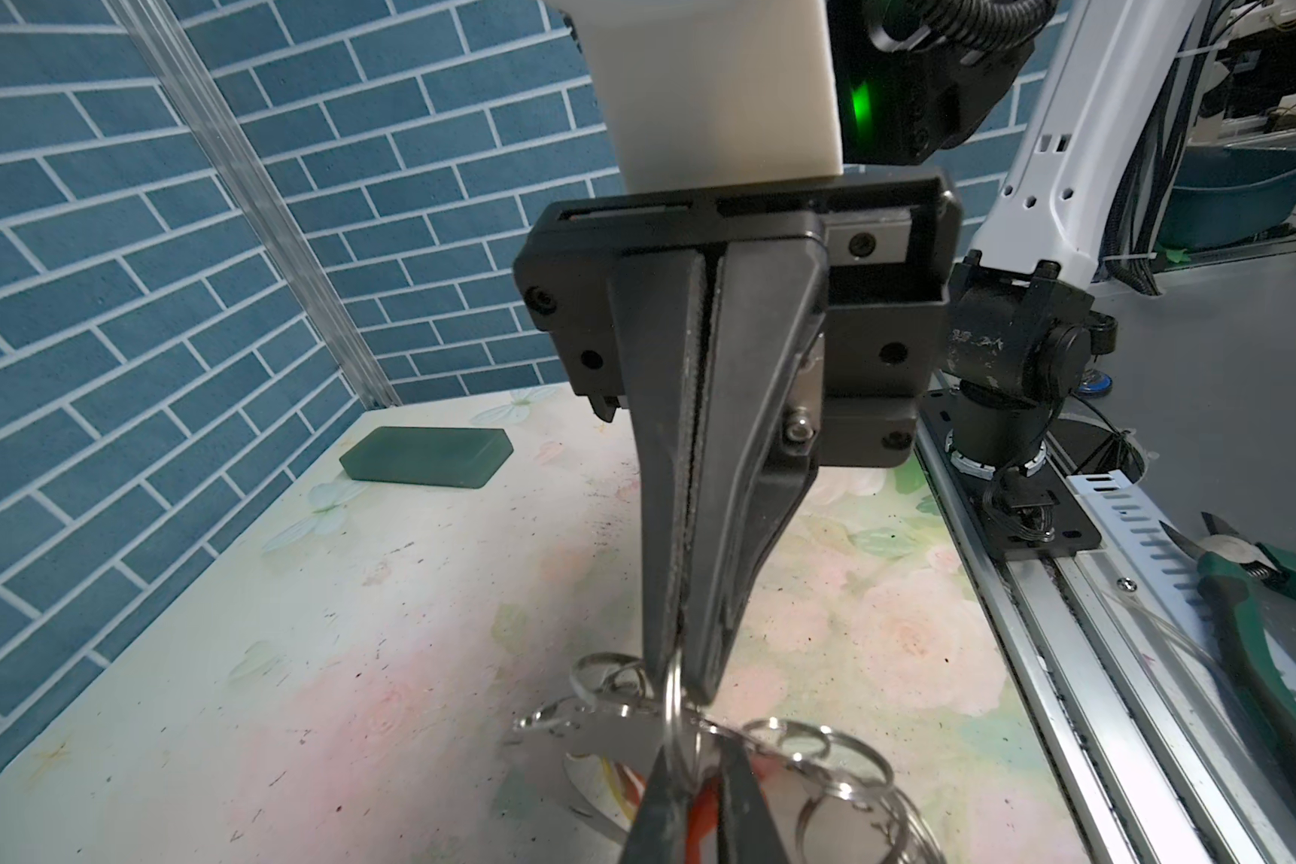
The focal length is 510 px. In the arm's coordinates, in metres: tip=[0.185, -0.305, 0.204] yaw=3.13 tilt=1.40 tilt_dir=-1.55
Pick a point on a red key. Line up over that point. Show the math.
Red key: at (701, 816)
Going straight down, the gripper lands at: (692, 765)
Error right in the image ≈ 0.002 m
Error up in the image ≈ -0.011 m
Image right, in the arm's axes = (cos(yaw), sin(yaw)) = (cos(3.13), sin(3.13)) = (-1.000, 0.012)
Image up, in the arm's axes = (-sin(yaw), cos(yaw)) = (-0.012, -1.000)
Move = error right × image right + error up × image up = 0.002 × (-1.000, 0.012) + (-0.011) × (-0.012, -1.000) = (-0.002, 0.011) m
Goal = tip + move = (0.185, -0.305) + (-0.002, 0.011) = (0.183, -0.294) m
Distance to move = √((-0.002)² + 0.011²) = 0.011 m
Lined up before moving (within 0.02 m)? 0.011 < 0.02, so yes
